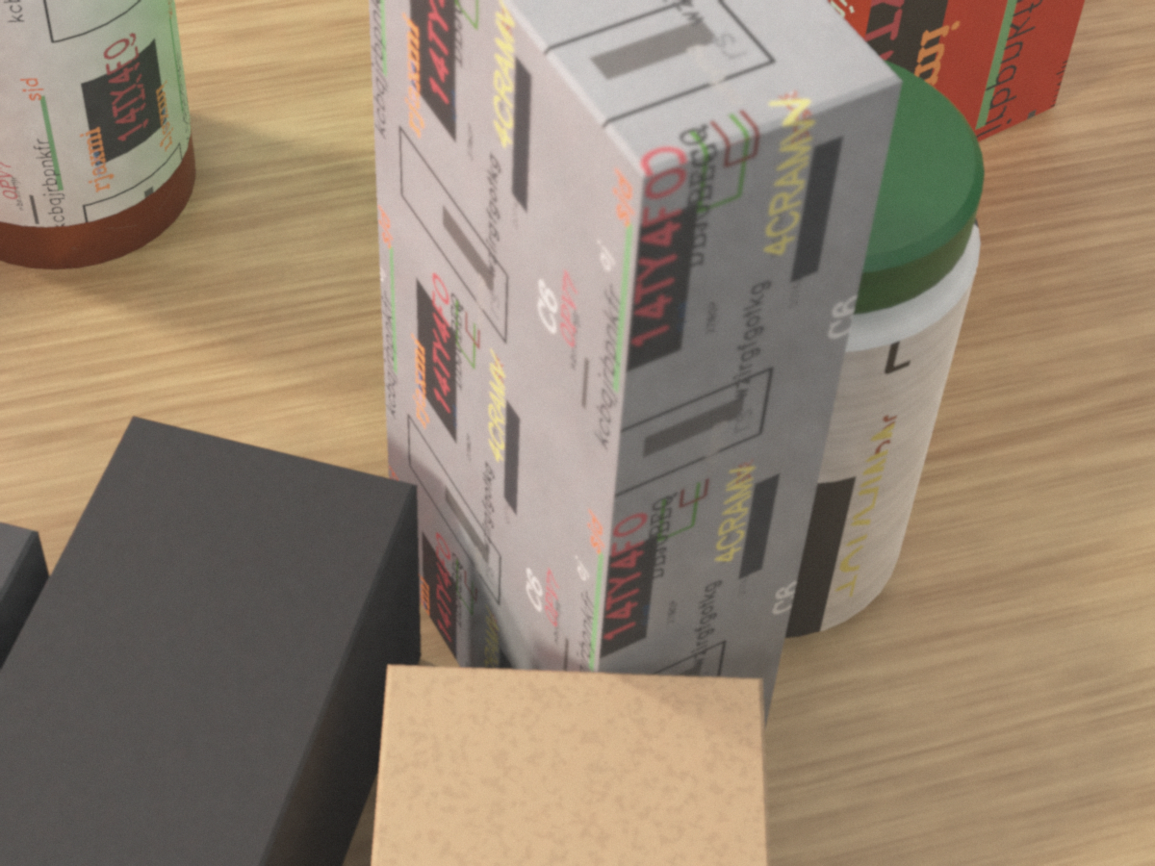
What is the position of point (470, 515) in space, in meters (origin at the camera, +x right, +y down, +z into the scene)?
(-0.020, 0.016, 0.414)

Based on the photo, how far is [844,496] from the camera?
1.400 feet

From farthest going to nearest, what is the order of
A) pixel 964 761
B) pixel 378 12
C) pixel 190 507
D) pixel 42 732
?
pixel 964 761, pixel 190 507, pixel 42 732, pixel 378 12

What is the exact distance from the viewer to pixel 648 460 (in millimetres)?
338

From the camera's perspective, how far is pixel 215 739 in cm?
37.9

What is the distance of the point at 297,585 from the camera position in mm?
400

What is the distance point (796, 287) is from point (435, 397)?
10.2 centimetres

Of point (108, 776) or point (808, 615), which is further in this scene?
point (808, 615)

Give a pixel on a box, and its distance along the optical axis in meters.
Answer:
[619,314], 0.311 meters

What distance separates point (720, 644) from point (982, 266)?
0.18 meters

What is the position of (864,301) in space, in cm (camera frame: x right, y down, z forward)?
(5.1, -2.3, 38.5)

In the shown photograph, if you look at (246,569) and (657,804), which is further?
(246,569)

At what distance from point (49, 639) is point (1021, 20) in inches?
11.34

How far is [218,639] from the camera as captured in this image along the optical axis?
392 mm

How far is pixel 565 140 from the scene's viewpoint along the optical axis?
0.30 m

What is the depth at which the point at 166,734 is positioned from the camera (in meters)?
0.38

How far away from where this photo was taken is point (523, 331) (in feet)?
1.15

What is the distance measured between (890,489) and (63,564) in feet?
0.53
